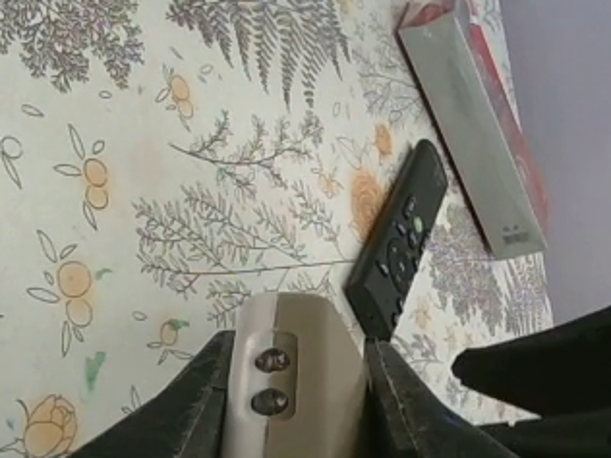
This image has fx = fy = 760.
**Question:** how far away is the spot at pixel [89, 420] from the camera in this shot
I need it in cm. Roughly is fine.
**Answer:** 22 centimeters

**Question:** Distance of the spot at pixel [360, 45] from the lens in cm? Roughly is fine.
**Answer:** 44 centimeters

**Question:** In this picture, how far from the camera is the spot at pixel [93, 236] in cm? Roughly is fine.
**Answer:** 23 centimeters

